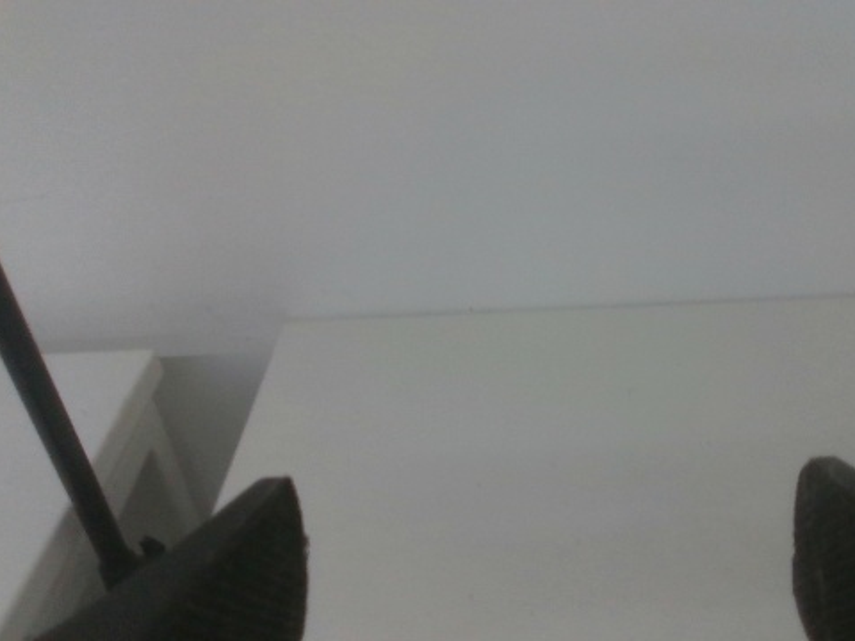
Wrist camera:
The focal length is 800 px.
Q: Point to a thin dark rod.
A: (34, 392)
